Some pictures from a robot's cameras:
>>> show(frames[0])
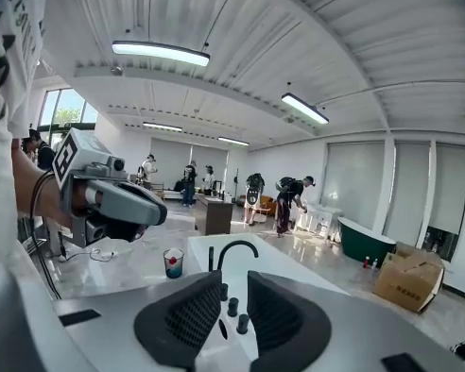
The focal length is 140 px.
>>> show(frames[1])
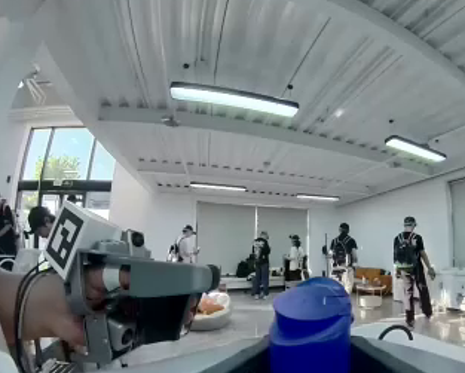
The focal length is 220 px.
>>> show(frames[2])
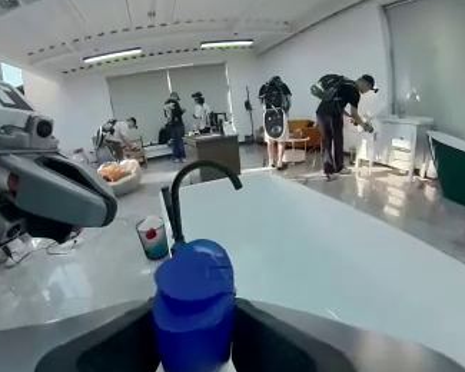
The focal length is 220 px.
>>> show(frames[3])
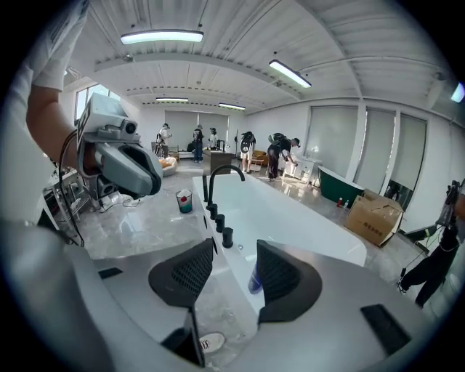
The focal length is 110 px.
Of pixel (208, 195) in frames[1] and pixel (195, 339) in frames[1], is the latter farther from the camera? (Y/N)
N
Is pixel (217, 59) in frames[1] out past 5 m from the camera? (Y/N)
N
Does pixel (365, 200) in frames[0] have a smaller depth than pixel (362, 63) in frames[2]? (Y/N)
Y
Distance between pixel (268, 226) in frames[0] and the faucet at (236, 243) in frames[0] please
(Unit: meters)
3.53 m
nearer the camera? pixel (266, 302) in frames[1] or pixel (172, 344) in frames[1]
Pixel (172, 344) in frames[1]
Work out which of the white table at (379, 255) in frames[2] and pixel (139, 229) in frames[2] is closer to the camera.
The white table at (379, 255) in frames[2]
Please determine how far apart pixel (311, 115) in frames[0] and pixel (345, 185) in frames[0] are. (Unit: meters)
2.10 m
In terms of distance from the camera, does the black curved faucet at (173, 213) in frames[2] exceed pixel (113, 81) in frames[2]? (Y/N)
N
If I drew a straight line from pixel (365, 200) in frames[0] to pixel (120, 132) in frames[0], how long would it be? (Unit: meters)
7.92 m
